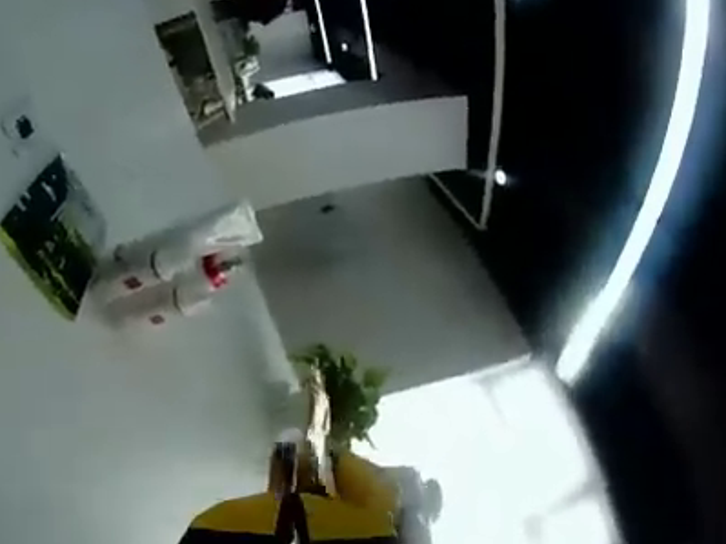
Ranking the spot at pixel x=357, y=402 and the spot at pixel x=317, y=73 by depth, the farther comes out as the spot at pixel x=317, y=73.
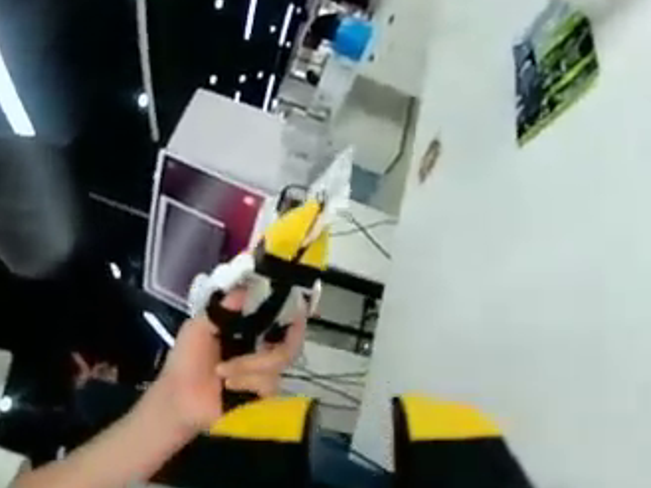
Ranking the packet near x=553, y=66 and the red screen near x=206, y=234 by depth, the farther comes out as the red screen.
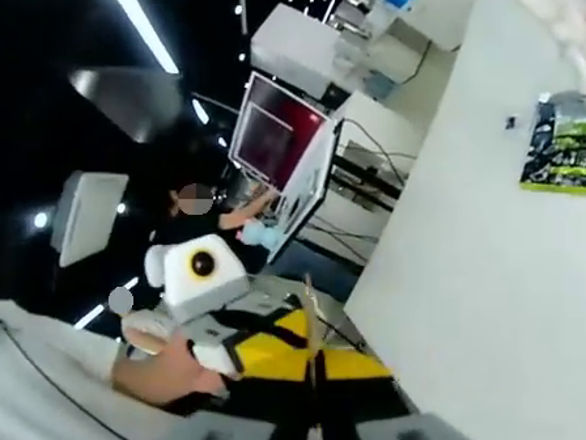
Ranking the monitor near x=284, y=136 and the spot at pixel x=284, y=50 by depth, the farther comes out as the spot at pixel x=284, y=50.
